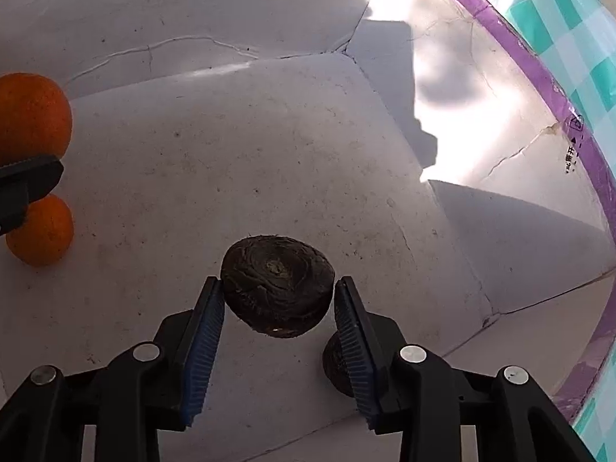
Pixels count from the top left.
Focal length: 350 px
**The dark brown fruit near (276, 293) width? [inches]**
1.5 in.

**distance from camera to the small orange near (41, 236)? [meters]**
0.138 m.

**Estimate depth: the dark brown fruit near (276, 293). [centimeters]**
10.6 cm.

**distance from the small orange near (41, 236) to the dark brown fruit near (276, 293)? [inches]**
4.6 in.

